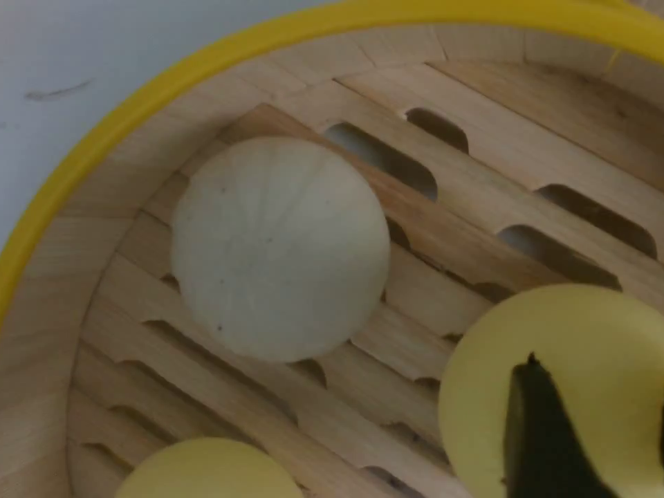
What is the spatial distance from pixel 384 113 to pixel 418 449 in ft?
0.290

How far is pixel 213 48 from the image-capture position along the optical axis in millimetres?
141

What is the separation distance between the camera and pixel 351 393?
0.168 m

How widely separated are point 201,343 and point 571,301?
0.338 ft

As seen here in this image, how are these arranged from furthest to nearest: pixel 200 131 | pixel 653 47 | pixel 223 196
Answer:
pixel 200 131 > pixel 223 196 > pixel 653 47

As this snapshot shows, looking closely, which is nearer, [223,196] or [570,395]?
[570,395]

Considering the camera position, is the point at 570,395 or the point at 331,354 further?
the point at 331,354

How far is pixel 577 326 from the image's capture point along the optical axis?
0.123 metres

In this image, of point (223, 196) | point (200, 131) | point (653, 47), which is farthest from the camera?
point (200, 131)

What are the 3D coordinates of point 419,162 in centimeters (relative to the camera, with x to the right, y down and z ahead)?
(2.3, -2.2, 16.1)

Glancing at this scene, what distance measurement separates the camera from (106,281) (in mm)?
188

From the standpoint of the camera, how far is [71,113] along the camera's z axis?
0.228 meters

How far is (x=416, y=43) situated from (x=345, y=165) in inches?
1.29

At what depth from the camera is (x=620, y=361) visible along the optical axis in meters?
0.118

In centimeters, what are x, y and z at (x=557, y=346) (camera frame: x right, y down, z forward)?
(4.5, 1.9, 12.3)

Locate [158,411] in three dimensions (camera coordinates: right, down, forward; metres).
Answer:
(-0.051, 0.048, 0.186)

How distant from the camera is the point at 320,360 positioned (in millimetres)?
171

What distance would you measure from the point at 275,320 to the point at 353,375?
3.4cm

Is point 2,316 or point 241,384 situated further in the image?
point 241,384

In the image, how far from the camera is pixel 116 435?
189 mm

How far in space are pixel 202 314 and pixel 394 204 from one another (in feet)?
0.184

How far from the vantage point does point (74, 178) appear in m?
0.151

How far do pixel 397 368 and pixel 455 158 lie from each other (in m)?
0.057
